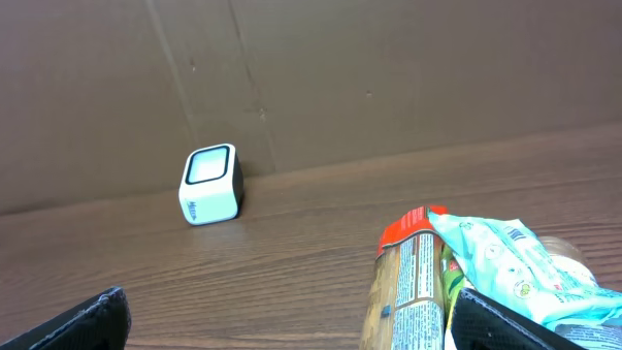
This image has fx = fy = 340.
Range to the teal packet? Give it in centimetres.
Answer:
20.4 cm
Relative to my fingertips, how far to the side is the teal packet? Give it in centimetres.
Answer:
right by 13.8 cm
